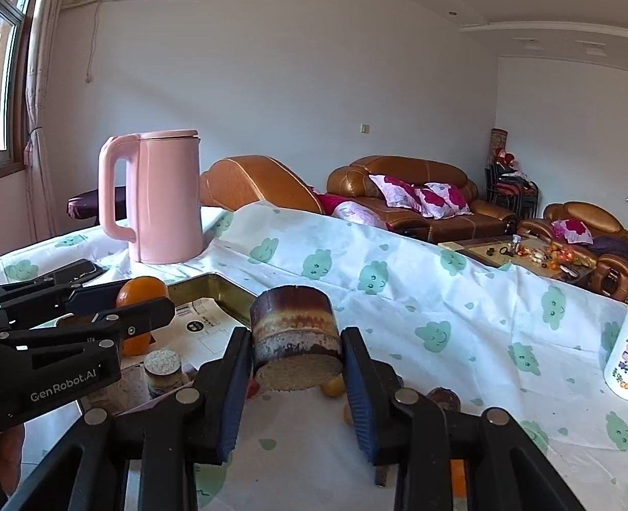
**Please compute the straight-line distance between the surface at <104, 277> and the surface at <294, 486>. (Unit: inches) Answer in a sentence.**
Going straight from the surface at <104, 277> to the surface at <294, 486> covers 15.6 in.

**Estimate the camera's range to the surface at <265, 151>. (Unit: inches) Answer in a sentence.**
Relative to the camera, the surface at <265, 151> sits at a depth of 99.5 in.

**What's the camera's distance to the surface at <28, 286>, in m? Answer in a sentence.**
The camera is separated from the surface at <28, 286> by 0.140 m.

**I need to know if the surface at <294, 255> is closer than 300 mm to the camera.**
no

